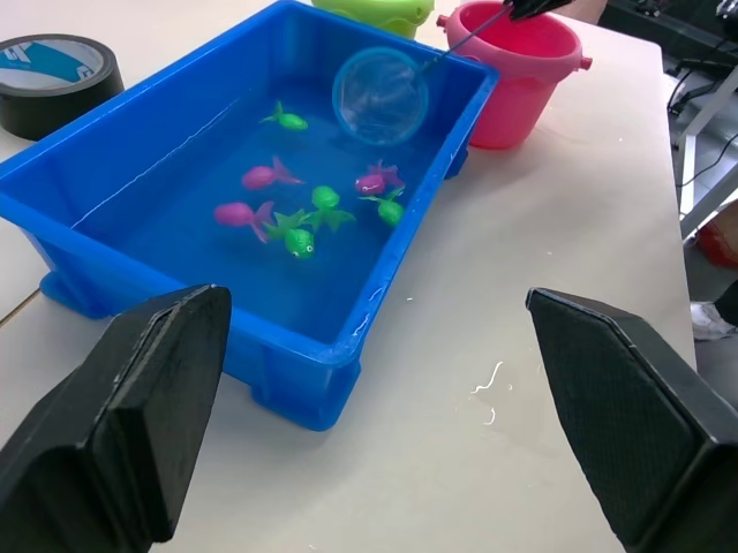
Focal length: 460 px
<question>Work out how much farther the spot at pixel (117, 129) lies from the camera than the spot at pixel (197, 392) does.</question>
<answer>Looks like 17.4 cm.</answer>
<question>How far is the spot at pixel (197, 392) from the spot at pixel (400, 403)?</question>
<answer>They're about 18.3 cm apart.</answer>
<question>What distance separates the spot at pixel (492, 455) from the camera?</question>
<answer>23.8 cm, roughly.</answer>
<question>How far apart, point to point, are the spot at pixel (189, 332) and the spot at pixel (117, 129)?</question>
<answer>Straight line: 22.9 cm.</answer>
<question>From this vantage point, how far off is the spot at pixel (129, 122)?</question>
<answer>It's 26.0 cm away.</answer>
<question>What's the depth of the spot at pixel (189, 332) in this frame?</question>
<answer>I'd estimate 7.5 cm.</answer>
